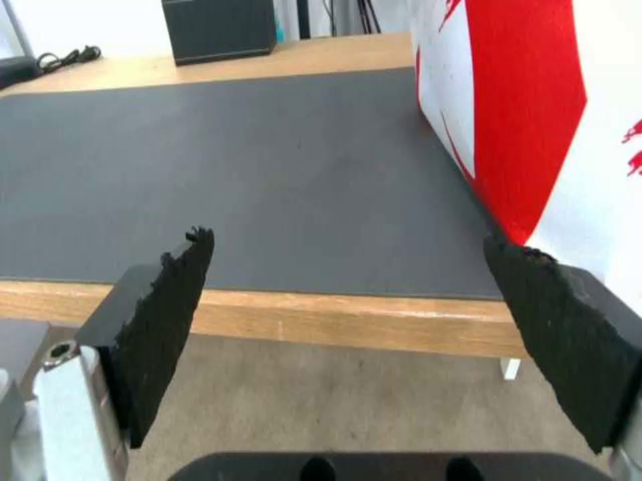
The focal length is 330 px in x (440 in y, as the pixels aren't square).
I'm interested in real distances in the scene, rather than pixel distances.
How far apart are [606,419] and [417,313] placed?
0.14 metres

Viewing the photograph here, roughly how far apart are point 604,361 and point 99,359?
12.0cm

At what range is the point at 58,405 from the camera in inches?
2.59

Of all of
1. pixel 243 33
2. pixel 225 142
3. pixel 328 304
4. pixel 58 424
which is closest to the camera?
pixel 58 424

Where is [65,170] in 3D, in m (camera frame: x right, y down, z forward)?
(-0.303, -0.062, 0.383)

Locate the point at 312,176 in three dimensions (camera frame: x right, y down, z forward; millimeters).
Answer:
(-10, -48, 329)

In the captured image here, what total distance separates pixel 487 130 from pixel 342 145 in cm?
18.4

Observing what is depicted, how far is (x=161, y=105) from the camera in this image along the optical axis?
0.51 meters

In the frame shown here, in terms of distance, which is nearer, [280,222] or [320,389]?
[280,222]

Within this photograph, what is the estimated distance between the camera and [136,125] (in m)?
0.46

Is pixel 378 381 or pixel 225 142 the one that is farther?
pixel 378 381

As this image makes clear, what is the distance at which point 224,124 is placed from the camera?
434 mm

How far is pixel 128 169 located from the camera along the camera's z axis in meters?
0.37

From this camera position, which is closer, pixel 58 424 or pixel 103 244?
pixel 58 424

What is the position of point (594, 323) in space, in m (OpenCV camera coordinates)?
(0.068, 0.016, 0.081)

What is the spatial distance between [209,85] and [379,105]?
0.975 ft

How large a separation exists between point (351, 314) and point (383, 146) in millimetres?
181

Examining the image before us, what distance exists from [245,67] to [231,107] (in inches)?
7.10

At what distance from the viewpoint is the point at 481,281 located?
0.22 m

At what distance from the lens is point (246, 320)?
239mm

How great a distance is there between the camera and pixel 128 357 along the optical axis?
78 mm

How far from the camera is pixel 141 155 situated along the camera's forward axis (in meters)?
0.39

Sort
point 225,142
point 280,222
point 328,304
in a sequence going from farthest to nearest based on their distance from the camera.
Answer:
point 225,142
point 280,222
point 328,304
